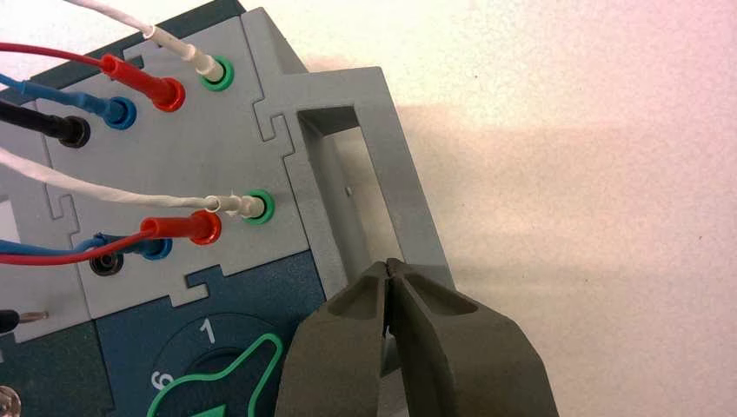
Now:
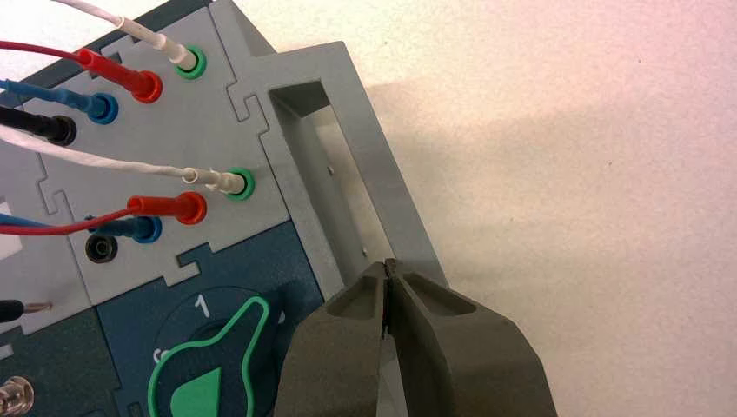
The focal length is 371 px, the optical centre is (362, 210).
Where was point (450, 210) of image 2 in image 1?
[549, 268]
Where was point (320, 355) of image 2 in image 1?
on the gripper
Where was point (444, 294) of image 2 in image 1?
on the gripper
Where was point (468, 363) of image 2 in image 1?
on the gripper
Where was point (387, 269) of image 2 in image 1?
on the gripper
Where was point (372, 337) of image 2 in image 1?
on the gripper
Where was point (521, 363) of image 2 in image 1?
on the gripper
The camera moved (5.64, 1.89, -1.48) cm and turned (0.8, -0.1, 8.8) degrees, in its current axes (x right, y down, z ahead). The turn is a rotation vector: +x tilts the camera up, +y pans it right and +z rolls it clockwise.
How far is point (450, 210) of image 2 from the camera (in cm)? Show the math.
In image 1: (549, 268)
Lens distortion: small
With the camera's turn undone = (549, 268) rotated by (-0.8, 0.1, -8.8) degrees = (557, 244)
Shift in x = 557 − 450 = 107 px
Pixels from centre = 557 − 362 = 195 px
Depth = (focal length × move right − pixels from centre × move ahead) ÷ shift = (371 × 5.64 − 195 × (-1.48)) ÷ 107 = (2092.44 − (-288.6)) ÷ 107 = 2381.04 ÷ 107 = 22.3 cm
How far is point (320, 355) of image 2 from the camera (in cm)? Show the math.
In image 1: it moves with the camera, so can't triangulate
Depth ≈ 7.2 cm
